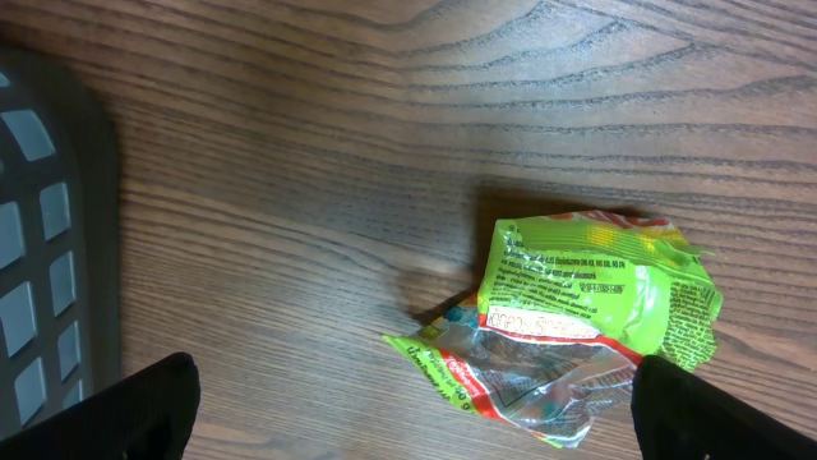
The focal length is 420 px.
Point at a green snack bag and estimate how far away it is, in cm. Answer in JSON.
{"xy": [596, 298], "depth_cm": 16.2}
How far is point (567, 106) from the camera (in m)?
0.18
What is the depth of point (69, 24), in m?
0.18
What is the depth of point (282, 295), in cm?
23.5
